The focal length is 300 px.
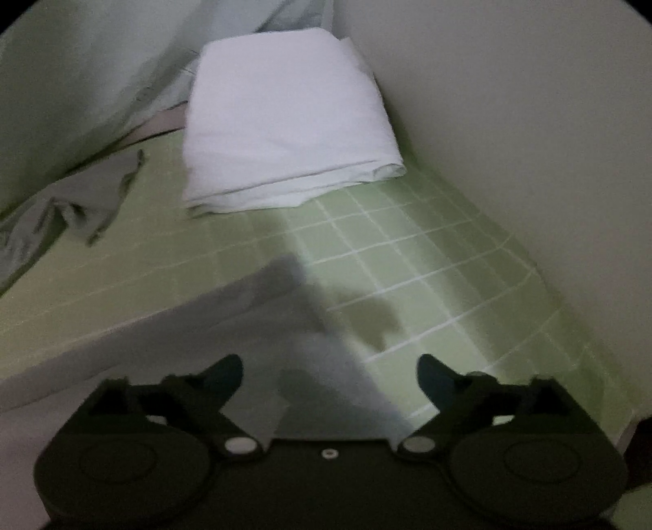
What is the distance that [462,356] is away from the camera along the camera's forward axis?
19.4 cm

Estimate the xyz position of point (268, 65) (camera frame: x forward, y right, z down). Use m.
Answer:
(0.306, -0.084, -0.282)

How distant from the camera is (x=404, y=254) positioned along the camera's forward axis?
25.3 centimetres

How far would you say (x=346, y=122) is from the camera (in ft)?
0.94

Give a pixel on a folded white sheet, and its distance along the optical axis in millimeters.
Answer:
(285, 122), 281 millimeters

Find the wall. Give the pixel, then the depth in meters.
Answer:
(509, 122), 0.225 meters

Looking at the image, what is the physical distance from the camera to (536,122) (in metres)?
0.20

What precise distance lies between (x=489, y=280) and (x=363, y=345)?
130 millimetres

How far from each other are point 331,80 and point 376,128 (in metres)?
0.09

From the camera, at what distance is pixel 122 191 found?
0.31m

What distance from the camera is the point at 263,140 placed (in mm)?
276

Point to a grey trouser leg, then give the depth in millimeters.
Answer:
(253,310), 209 millimeters

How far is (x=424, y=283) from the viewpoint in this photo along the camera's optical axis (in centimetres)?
23.4

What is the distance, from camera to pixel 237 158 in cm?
26.9

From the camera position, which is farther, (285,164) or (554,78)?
(285,164)

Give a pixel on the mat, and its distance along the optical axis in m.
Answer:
[428,252], 0.256 m

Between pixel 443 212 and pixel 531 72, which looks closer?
pixel 531 72

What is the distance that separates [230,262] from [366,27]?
413mm

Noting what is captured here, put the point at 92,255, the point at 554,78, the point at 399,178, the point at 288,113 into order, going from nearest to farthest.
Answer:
1. the point at 554,78
2. the point at 92,255
3. the point at 288,113
4. the point at 399,178

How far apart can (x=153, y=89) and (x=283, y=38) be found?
219 mm

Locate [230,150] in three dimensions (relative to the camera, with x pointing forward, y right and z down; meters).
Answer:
(0.270, -0.104, -0.136)
